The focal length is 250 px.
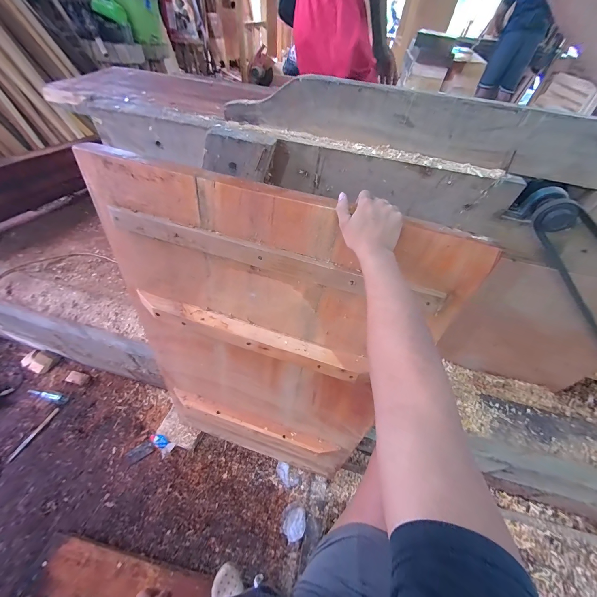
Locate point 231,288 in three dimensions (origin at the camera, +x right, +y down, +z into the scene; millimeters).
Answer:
(-162, -25, 617)

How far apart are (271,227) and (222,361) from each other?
52.3cm

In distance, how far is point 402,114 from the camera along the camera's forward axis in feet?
1.629

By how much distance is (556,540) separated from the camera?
3.716ft

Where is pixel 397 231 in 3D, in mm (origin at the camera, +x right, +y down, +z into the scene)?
(156, -104, 397)

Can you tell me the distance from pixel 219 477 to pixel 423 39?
2.680 m

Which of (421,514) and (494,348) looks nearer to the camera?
(421,514)

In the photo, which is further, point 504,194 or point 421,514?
point 504,194

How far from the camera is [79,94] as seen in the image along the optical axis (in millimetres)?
633

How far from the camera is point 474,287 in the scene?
439 millimetres

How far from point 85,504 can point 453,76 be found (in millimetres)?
3065

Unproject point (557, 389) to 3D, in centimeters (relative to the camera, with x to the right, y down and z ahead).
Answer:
(96.2, 33.9, 94.2)

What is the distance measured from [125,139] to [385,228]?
2.266 ft

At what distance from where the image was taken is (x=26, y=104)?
167.5cm

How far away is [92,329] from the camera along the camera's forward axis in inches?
39.62

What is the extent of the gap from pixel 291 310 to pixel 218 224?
0.244 metres

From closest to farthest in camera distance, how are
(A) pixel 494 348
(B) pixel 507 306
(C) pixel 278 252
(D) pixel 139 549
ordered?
(C) pixel 278 252 < (B) pixel 507 306 < (A) pixel 494 348 < (D) pixel 139 549

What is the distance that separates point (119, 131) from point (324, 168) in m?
0.520

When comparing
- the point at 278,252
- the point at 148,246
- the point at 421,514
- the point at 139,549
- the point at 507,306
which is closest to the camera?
the point at 421,514

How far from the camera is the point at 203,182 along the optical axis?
458mm

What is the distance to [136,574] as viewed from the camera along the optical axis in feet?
3.156

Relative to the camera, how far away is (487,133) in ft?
1.608

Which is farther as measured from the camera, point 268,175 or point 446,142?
point 268,175
